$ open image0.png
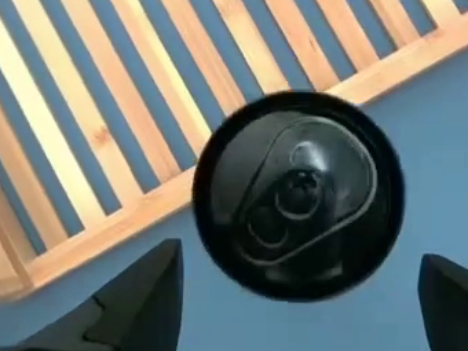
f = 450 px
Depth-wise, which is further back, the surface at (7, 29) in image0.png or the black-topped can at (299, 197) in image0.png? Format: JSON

{"result": "surface at (7, 29) in image0.png"}

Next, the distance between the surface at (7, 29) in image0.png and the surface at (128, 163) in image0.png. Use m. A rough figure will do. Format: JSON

{"result_m": 0.11}

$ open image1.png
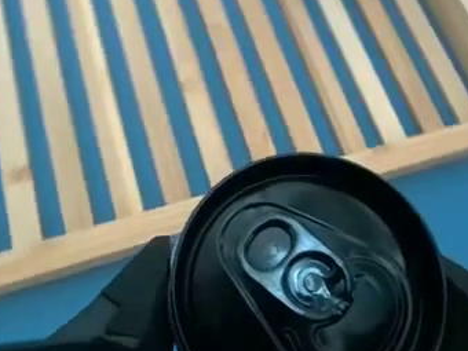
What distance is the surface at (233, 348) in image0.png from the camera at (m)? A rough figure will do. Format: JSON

{"result_m": 0.26}

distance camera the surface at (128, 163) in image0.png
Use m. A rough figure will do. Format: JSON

{"result_m": 0.28}

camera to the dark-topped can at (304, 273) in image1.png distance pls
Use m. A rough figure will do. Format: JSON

{"result_m": 0.09}

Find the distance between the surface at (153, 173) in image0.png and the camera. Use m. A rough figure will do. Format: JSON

{"result_m": 0.27}

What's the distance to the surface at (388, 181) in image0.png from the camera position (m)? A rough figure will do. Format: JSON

{"result_m": 0.11}

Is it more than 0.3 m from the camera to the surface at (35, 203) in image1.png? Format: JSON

{"result": false}

